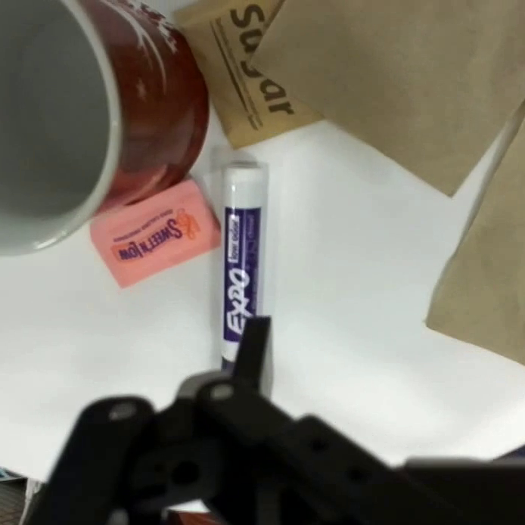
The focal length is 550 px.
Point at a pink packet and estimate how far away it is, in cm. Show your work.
Position in the image: (155, 233)
Edge pixels: (100, 257), (210, 208)
Span in the image = √((210 - 100)² + (257 - 208)²) = 120 px
True span ≈ 5.9 cm
Distance from the camera = focal length · true span / span in the image = 550 · 5.9 / 120 = 27.0 cm
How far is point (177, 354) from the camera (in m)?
0.286
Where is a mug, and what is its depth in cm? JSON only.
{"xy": [20, 110], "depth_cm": 23.1}
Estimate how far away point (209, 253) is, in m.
0.269
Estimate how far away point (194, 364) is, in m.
0.287
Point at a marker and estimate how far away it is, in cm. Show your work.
Position in the image: (246, 175)
Edge pixels: (224, 265), (263, 266)
Span in the image = √((263 - 224)² + (266 - 265)²) = 39 px
True span ≈ 1.8 cm
Distance from the camera = focal length · true span / span in the image = 550 · 1.8 / 39 = 25.4 cm
